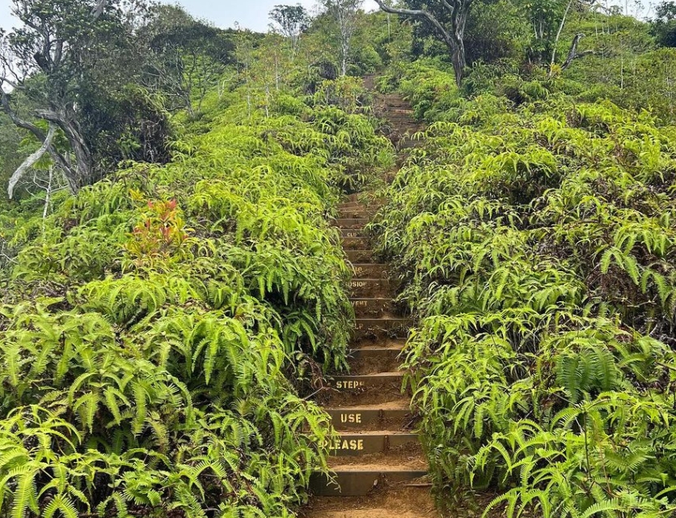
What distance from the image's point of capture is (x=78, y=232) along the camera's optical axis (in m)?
6.04

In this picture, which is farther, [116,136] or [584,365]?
[116,136]

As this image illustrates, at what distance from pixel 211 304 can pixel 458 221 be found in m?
2.98

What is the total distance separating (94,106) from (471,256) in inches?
405

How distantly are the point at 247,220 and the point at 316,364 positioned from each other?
1892mm

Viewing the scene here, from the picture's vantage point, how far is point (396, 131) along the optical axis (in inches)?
585

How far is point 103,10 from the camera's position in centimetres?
1556

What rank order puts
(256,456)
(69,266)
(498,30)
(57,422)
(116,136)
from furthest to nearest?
1. (498,30)
2. (116,136)
3. (69,266)
4. (256,456)
5. (57,422)

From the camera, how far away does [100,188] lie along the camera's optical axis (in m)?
7.22

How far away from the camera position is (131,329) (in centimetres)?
372

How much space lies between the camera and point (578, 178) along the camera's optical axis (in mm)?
6161

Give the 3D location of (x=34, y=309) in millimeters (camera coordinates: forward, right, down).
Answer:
(3598, -1859, 311)

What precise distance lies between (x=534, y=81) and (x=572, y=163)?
7.31m

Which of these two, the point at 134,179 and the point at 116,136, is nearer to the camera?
the point at 134,179

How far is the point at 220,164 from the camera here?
30.6 feet

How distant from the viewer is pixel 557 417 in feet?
10.5

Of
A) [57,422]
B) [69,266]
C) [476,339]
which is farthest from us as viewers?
[69,266]

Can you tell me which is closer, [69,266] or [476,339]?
[476,339]

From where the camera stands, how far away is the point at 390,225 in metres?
7.94

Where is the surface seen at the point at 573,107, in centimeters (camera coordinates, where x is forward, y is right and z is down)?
(968, 398, -256)

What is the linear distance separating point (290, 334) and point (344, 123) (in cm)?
903

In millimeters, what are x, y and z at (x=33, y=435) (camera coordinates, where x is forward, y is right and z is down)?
(2760, -1436, 832)

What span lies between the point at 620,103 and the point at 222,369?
10.5 m
